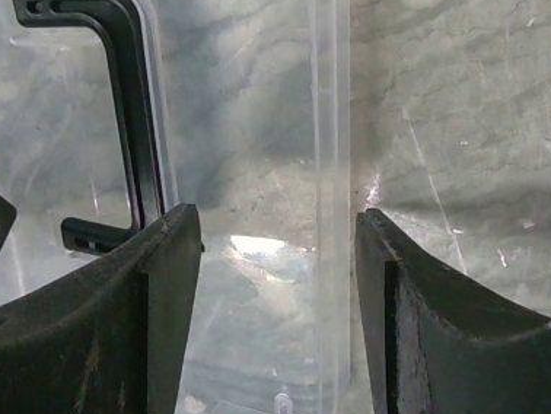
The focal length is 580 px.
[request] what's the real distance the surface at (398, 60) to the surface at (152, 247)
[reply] 7.4 cm or so.
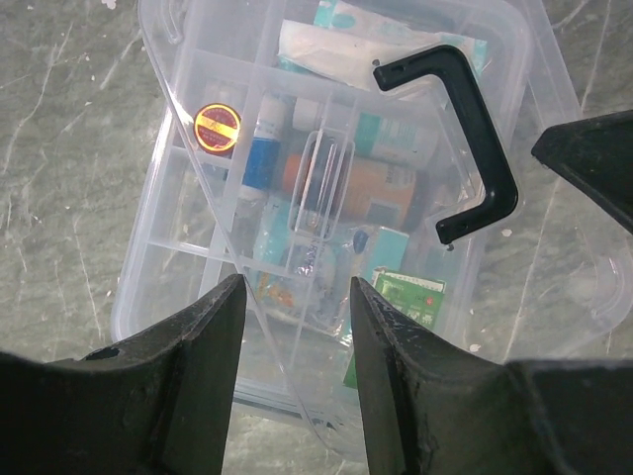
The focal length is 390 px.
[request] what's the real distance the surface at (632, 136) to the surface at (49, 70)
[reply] 37.6 cm or so.
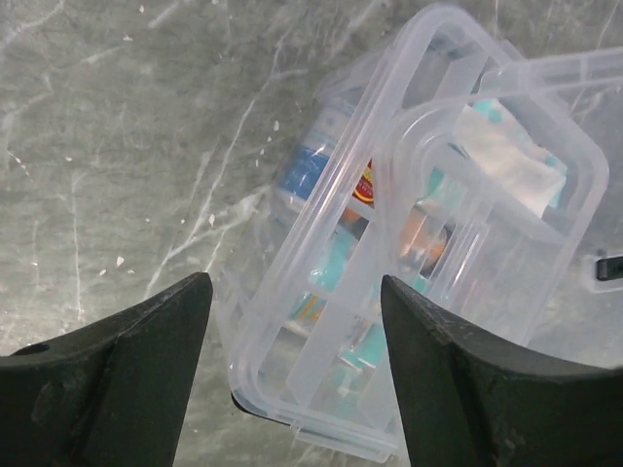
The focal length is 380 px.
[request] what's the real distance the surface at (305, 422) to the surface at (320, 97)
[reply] 22.1 cm or so.
